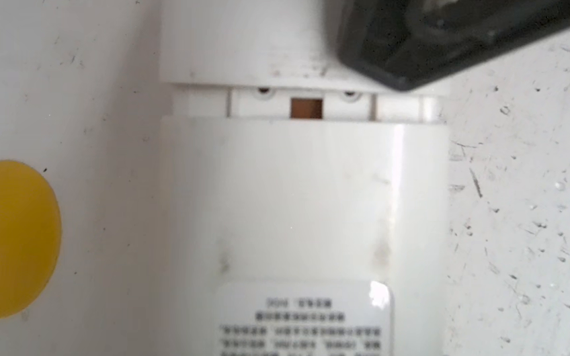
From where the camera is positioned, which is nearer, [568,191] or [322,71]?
[322,71]

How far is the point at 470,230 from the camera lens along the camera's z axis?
19.0 centimetres

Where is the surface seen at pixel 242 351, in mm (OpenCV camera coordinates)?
(-7, 28, 84)

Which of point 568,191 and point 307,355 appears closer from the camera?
point 307,355

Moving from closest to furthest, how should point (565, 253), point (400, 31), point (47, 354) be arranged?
point (400, 31)
point (565, 253)
point (47, 354)

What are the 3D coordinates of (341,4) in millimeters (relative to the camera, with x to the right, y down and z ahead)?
(10, -29, 77)

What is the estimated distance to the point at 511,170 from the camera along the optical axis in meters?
0.187

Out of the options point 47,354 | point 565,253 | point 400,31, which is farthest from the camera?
point 47,354

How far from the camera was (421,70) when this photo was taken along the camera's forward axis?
72mm

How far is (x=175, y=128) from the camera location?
0.269ft

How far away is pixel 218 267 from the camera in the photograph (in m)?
0.083

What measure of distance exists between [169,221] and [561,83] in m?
0.175

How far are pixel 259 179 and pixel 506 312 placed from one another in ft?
0.488

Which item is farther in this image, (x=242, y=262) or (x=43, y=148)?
(x=43, y=148)

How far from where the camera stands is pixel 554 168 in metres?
0.183

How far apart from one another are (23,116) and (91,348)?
0.388 ft

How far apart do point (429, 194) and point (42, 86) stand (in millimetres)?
231

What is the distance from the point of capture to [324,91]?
80 millimetres

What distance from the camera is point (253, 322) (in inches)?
3.27

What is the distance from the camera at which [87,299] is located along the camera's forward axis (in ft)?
0.760

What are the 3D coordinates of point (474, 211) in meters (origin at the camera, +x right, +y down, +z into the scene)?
(0.079, 0.012, 0.190)

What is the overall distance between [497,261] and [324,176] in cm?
13.7
